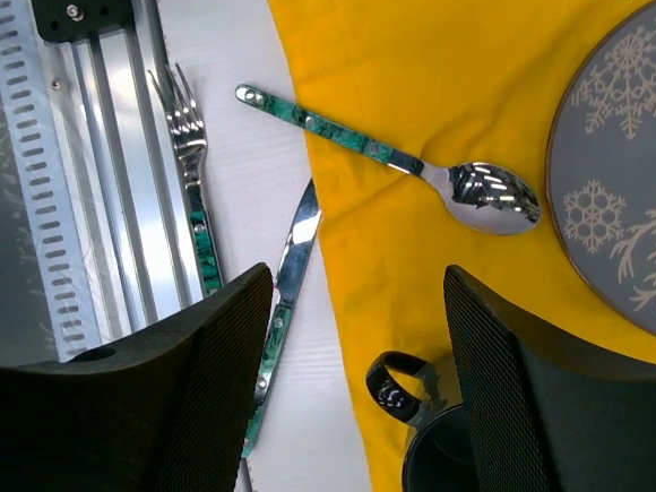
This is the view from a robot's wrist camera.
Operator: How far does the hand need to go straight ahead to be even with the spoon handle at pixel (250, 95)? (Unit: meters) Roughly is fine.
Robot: 0.17 m in the pointing direction.
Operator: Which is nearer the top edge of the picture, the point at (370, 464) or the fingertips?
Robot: The fingertips are nearer the top of the picture than the point at (370, 464).
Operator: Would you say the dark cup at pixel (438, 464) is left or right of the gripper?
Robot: Looks like right.
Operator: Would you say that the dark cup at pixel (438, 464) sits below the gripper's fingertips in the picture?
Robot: Yes.
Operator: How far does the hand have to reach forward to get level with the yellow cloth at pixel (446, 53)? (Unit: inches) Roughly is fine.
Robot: I'd say 7 in.
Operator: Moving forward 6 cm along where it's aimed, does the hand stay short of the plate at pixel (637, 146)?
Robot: Yes.
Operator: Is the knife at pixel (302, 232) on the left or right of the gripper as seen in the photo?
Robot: Confirmed: left.
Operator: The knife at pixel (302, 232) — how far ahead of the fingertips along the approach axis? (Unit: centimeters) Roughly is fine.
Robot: Looks like 11 cm.
